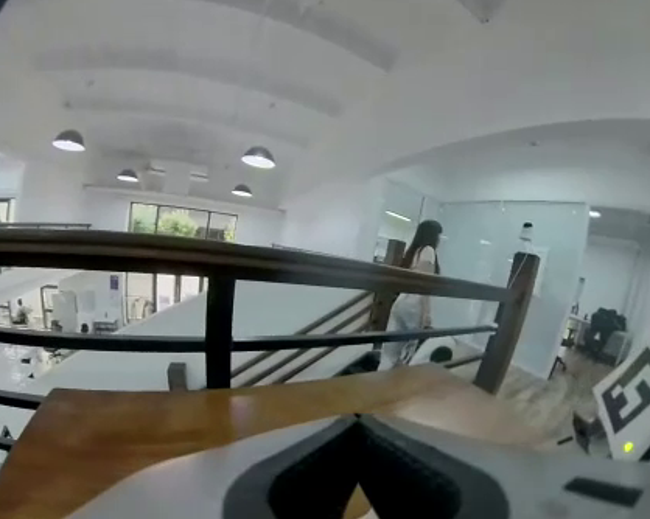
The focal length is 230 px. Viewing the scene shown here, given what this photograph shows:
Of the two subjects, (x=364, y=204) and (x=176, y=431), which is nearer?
(x=176, y=431)

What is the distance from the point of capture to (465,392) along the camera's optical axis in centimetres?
50.3

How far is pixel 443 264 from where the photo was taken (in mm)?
3866

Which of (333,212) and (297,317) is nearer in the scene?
(297,317)

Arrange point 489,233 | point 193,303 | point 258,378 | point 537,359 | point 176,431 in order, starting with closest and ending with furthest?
point 176,431 → point 193,303 → point 258,378 → point 537,359 → point 489,233

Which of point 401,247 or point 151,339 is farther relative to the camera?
point 401,247

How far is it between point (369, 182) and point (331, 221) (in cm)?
93.3

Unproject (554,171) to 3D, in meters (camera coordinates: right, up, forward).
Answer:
(2.989, 1.333, 2.288)

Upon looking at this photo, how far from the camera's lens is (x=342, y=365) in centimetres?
225.8

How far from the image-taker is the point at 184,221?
208.58 inches

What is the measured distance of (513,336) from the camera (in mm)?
1208

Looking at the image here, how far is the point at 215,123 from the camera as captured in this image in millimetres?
4113

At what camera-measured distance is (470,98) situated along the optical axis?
165.5cm

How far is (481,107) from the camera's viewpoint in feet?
5.134

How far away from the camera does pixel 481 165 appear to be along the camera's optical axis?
10.836ft

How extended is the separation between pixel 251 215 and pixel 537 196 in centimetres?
555.8

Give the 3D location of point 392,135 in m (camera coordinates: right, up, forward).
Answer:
(0.749, 1.459, 2.576)

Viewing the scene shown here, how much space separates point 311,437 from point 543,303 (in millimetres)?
3716

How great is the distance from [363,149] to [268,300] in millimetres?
2382

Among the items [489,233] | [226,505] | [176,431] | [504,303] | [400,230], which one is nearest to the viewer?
[226,505]

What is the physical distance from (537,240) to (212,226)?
6338 millimetres

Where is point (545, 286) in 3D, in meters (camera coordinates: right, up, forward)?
(2.916, -0.250, 2.357)

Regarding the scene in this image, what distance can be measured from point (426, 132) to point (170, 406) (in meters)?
2.645
